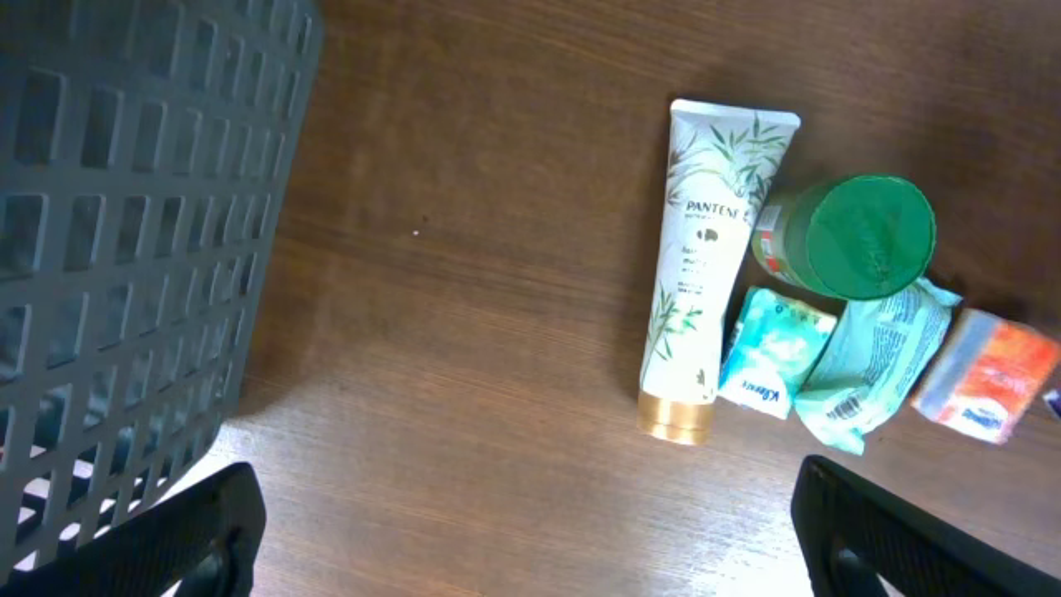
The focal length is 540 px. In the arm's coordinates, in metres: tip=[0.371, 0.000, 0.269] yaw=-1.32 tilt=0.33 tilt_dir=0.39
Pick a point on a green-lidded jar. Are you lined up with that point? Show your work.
Green-lidded jar: at (846, 232)
Where the gripper would land: (549, 295)
Error right in the picture: about 0.153 m
Error up in the picture: about 0.045 m
Picture right, in the arm's axes = (cos(yaw), sin(yaw)) = (cos(-1.32), sin(-1.32)) = (0.248, -0.969)
Picture up, in the arm's axes = (-sin(yaw), cos(yaw)) = (0.969, 0.248)
Move = error right * picture right + error up * picture up = 0.153 * (0.248, -0.969) + 0.045 * (0.969, 0.248) = (0.082, -0.137) m
Target = tip + move = (0.371, 0.000) + (0.082, -0.137) = (0.453, -0.137) m
Distance to move = sqrt(0.082^2 + (-0.137)^2) = 0.160 m
Lined up (within 0.02 m)? 0.160 >= 0.02, so no
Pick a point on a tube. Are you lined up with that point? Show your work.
Tube: at (731, 141)
Where the gripper would land: (549, 295)
Error right in the picture: about 0.110 m
Error up in the picture: about 0.099 m
Picture right, in the arm's axes = (cos(yaw), sin(yaw)) = (cos(-1.32), sin(-1.32)) = (0.248, -0.969)
Picture up, in the arm's axes = (-sin(yaw), cos(yaw)) = (0.969, 0.248)
Move = error right * picture right + error up * picture up = 0.110 * (0.248, -0.969) + 0.099 * (0.969, 0.248) = (0.123, -0.082) m
Target = tip + move = (0.371, 0.000) + (0.123, -0.082) = (0.494, -0.082) m
Distance to move = sqrt(0.123^2 + (-0.082)^2) = 0.148 m
Lined up (within 0.02 m)? 0.148 >= 0.02, so no
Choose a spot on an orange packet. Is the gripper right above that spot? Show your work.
Orange packet: at (997, 362)
Where the gripper would land: (549, 295)
Error right in the picture: about 0.262 m
Error up in the picture: about -0.029 m
Picture right, in the arm's axes = (cos(yaw), sin(yaw)) = (cos(-1.32), sin(-1.32)) = (0.248, -0.969)
Picture up, in the arm's axes = (-sin(yaw), cos(yaw)) = (0.969, 0.248)
Move = error right * picture right + error up * picture up = 0.262 * (0.248, -0.969) + (-0.029) * (0.969, 0.248) = (0.037, -0.261) m
Target = tip + move = (0.371, 0.000) + (0.037, -0.261) = (0.408, -0.261) m
Distance to move = sqrt(0.037^2 + (-0.261)^2) = 0.264 m
Lined up (within 0.02 m)? 0.264 >= 0.02, so no
